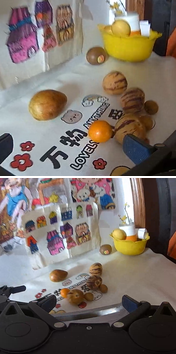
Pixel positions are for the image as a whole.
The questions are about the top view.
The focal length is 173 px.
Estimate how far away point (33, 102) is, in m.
0.276
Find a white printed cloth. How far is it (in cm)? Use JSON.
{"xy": [171, 81], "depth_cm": 41.8}
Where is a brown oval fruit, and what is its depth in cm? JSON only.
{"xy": [47, 104], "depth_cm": 27.4}
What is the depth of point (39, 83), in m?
0.406
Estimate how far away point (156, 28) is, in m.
0.743
